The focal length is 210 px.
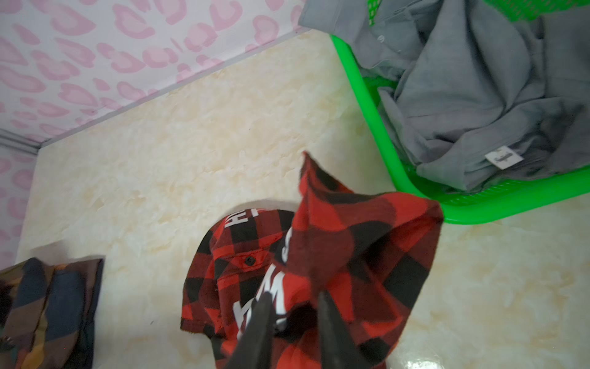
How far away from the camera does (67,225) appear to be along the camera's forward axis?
1.609 feet

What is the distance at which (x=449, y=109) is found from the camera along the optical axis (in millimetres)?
281

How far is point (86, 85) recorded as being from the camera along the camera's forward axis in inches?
19.51

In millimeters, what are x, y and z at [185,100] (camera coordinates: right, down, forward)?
(-253, -186, 483)

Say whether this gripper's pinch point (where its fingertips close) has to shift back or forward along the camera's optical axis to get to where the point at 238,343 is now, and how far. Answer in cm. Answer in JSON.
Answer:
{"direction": "back", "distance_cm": 3.0}

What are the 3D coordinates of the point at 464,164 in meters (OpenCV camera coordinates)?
(0.197, -0.023, 0.237)

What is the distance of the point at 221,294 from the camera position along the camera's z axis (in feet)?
0.869

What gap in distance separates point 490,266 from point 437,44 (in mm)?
274

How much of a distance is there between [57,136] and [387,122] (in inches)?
35.42

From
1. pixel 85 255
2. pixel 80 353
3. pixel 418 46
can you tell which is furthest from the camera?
pixel 85 255

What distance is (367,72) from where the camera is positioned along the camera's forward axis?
0.324m

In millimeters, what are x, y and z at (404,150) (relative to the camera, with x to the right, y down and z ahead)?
(141, -41, 262)

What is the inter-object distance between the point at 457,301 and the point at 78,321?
62.3 cm

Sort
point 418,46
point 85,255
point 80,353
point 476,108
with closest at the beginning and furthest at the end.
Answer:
point 476,108
point 418,46
point 80,353
point 85,255

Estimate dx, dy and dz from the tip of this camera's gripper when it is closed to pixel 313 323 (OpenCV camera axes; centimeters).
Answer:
(1.1, 1.1, 0.4)

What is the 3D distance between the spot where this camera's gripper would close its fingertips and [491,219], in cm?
21.4

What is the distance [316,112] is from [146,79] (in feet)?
1.452

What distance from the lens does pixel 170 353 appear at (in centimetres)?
34.6

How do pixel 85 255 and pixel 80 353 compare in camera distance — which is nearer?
pixel 80 353

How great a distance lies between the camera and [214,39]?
0.453 meters

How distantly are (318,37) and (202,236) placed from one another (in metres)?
0.432

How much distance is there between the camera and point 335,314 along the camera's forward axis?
76 millimetres

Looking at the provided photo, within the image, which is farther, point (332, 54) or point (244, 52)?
point (244, 52)

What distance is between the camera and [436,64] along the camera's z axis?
0.892ft

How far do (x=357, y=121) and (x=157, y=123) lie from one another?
1.496ft

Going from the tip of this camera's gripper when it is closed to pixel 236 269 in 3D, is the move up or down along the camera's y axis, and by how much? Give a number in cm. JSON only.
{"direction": "down", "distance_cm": 5.6}

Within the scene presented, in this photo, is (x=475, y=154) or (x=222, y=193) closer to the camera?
(x=475, y=154)
